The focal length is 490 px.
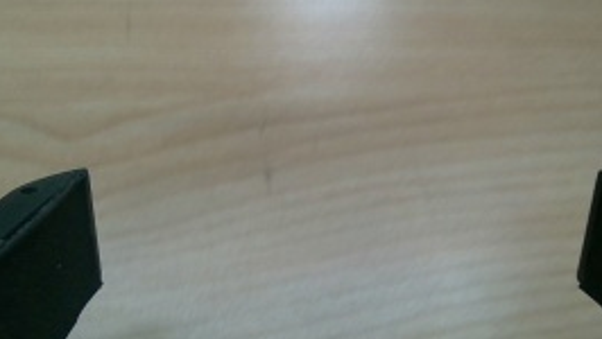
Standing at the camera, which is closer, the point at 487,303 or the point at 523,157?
the point at 487,303

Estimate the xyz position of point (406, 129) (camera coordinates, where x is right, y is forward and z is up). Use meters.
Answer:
(0.034, 0.157, 0.013)

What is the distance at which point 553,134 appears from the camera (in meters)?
0.162

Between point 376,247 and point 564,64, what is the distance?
10.8 cm

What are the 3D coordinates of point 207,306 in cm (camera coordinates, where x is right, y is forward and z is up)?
(-2.3, 12.2, -3.4)

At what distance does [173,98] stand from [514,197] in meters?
0.109

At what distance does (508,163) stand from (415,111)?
33 millimetres

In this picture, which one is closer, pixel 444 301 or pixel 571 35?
pixel 444 301

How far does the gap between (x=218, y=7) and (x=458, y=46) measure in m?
0.090

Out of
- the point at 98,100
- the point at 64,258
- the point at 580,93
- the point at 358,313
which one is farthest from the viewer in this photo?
the point at 580,93

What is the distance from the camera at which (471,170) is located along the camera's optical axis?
0.151m

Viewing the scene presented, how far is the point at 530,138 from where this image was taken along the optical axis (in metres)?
0.160

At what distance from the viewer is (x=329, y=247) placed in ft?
0.436

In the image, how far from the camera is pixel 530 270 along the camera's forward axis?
0.135m

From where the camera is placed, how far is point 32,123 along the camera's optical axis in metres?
0.145

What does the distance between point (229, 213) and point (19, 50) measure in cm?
9.3

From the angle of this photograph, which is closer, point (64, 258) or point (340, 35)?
point (64, 258)

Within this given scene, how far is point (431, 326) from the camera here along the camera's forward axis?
12.4 centimetres

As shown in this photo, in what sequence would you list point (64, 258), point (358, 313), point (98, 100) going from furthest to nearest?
1. point (98, 100)
2. point (358, 313)
3. point (64, 258)

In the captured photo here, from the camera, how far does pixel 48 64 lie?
157mm

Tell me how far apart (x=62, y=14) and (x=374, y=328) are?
148 millimetres

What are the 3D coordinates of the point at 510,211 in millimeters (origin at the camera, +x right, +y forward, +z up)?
(61, 144, -12)

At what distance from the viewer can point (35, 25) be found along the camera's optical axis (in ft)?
0.546
